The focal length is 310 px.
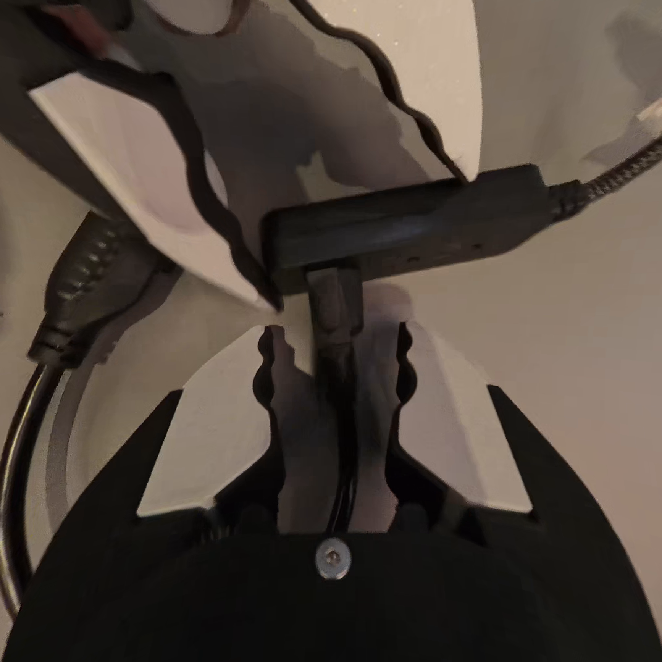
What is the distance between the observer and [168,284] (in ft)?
0.50

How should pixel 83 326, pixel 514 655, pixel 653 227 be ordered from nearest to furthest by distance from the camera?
pixel 514 655 → pixel 83 326 → pixel 653 227

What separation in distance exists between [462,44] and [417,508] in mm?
111

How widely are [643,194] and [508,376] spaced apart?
124mm

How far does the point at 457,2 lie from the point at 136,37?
0.19m

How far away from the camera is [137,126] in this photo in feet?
0.27

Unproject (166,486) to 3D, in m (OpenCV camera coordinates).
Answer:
(-0.035, 0.033, 0.065)

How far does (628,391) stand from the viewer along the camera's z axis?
0.473ft

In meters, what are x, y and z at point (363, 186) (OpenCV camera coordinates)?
(0.017, -0.074, 0.162)

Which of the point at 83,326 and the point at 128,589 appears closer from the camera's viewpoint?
the point at 128,589

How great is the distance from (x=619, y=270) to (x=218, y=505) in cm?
20.5

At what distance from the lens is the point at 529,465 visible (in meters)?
0.07

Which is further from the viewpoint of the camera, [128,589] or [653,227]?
[653,227]

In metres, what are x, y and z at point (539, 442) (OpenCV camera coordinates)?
(0.051, 0.027, 0.072)

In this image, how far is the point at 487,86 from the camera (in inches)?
6.81

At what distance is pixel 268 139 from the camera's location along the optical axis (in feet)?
0.55

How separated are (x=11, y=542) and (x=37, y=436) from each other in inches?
1.63

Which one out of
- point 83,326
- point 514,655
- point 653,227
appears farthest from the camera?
point 653,227

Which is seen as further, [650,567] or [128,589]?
[650,567]

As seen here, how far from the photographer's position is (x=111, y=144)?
0.278 ft

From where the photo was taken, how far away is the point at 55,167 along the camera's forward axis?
87mm

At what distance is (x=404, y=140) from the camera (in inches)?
6.58

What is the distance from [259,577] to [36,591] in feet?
0.12
